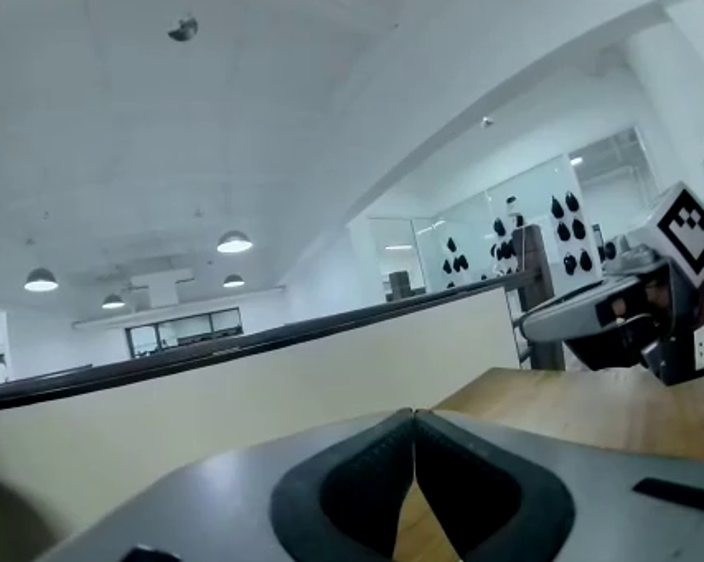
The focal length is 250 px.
By my estimate, the surface at 307,106 is 2.69 m from the camera.
The camera is separated from the surface at 215,190 by 3.64 m.
The Euclidean distance from the surface at 516,107 to the surface at 279,178 measures 3.42 m.
Relative to the camera, the surface at 279,178 sits at a depth of 3.83 m.
